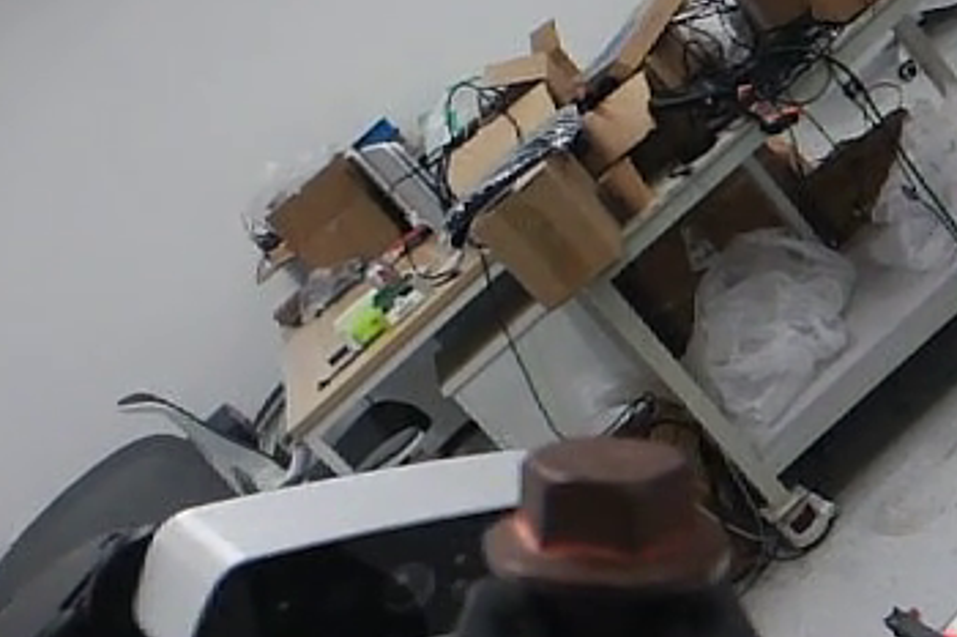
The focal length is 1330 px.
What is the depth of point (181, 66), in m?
4.48
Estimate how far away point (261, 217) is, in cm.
446.8
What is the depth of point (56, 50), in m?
4.38
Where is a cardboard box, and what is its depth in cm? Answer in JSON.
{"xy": [556, 236], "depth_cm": 244.7}
